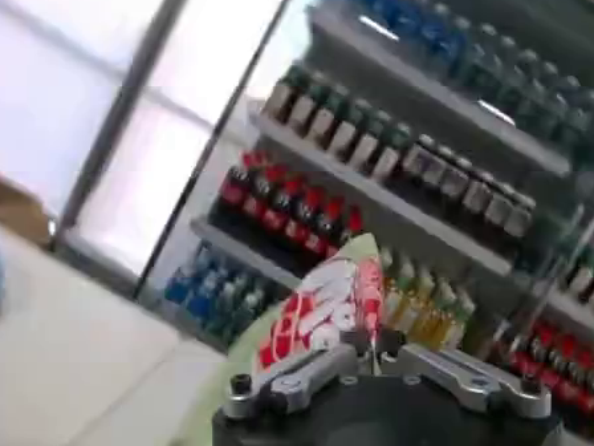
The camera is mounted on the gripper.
Input: What's the camera's distance to the spot at pixel (548, 278)? [feet] No need to be exact.
Output: The depth at the spot at pixel (548, 278) is 4 feet.
Input: How far does the spot at pixel (187, 67) lie from the point of view of this shot? [feet] No need to be exact.
Output: The camera's distance to the spot at pixel (187, 67) comes out to 6 feet.
Input: Distance of the spot at pixel (500, 195) from the lens? [feet] No need to be exact.
Output: Seen from the camera, the spot at pixel (500, 195) lies at a depth of 4 feet.
Input: Does the spot at pixel (32, 384) fall at a range of less than 3 feet from the camera? True or false?
Output: True.
Input: how far away is the spot at pixel (592, 343) from the camera in this shot
[feet] No need to be exact.
Output: Along the camera's viewing axis, the spot at pixel (592, 343) is 5 feet out.
